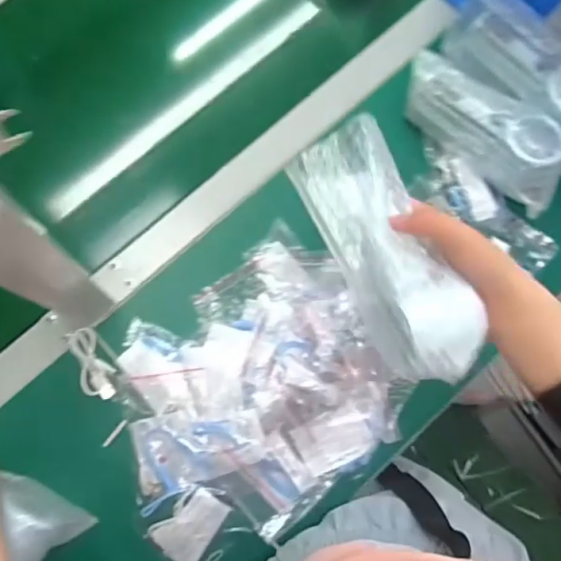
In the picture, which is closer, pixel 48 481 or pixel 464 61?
pixel 48 481

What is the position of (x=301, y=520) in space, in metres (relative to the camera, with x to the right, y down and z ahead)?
(0.019, 0.233, 0.513)

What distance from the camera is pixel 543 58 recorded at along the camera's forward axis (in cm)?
57.8

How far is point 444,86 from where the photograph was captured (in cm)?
56.6

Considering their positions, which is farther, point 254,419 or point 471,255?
point 254,419

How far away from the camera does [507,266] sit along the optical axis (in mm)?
388

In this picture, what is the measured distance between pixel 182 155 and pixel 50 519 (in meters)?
0.760

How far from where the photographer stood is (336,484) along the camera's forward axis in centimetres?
52.4

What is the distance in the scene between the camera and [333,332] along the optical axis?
523mm

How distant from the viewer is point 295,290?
54.6 cm

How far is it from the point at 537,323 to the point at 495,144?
0.816 feet

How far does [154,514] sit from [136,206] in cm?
69.3

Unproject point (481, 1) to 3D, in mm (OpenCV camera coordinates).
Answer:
(196, -276, 570)

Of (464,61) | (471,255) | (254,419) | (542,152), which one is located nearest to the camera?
(471,255)

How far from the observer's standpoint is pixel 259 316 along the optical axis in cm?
53.4

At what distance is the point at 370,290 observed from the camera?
15.41 inches

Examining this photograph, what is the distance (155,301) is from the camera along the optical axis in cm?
53.9

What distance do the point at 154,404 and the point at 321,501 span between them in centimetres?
18.8

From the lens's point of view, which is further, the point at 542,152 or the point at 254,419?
the point at 542,152

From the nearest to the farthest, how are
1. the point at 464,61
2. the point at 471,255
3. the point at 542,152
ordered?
the point at 471,255, the point at 542,152, the point at 464,61

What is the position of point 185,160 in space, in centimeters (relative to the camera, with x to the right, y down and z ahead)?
(-19.3, -23.8, 106.1)

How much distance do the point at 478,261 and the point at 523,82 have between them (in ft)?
0.988

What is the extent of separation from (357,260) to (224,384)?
0.186m
